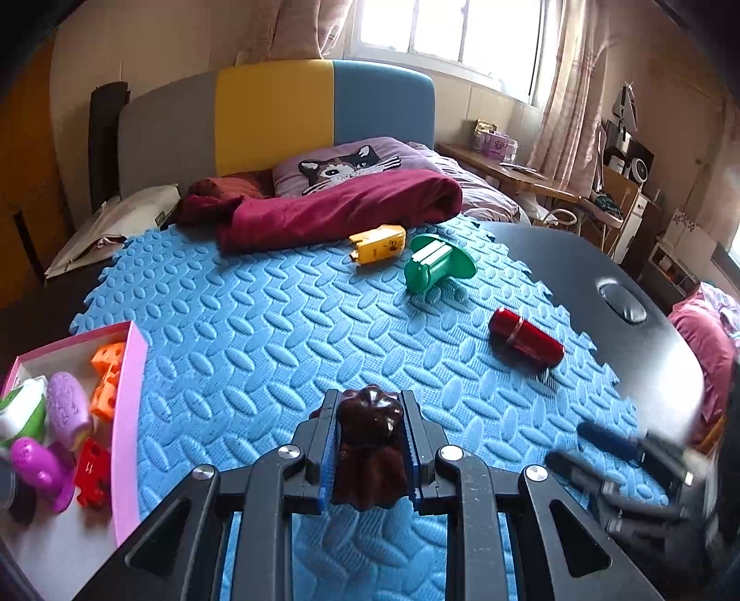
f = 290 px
Looking at this photo, is the point at x=170, y=462 farther from the camera than the point at x=216, y=309? Yes or no?
=> No.
Which has more distance from the camera: the point at x=308, y=106 or the point at x=308, y=352?
=> The point at x=308, y=106.
Judging from the image, how far is the point at x=308, y=352 from the point at x=402, y=365?
=> 6.8 cm.
What distance is there between the point at x=216, y=309 and the point at x=308, y=106?
=> 79.7 cm.
whats closer to the camera the point at x=491, y=481 or the point at x=402, y=365
=> The point at x=491, y=481.
At what distance from the camera does the point at x=577, y=227 appear?
=> 135.3 cm.
From the point at x=491, y=481, how far is the point at x=577, y=227?
=> 193.9 cm.
